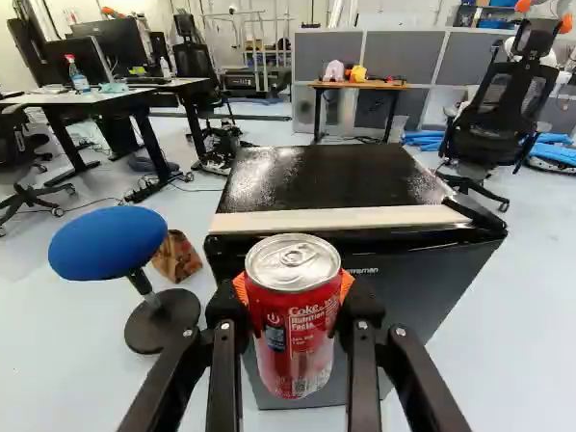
camera depth of pixel x=89, y=340: 1026 millimeters
pixel x=338, y=187 observed depth: 475 millimeters
dist pixel x=427, y=289 to pixel x=304, y=94: 3245 millimeters
pixel x=133, y=34 depth: 1799 millimeters
pixel x=148, y=335 camera range: 933 millimeters
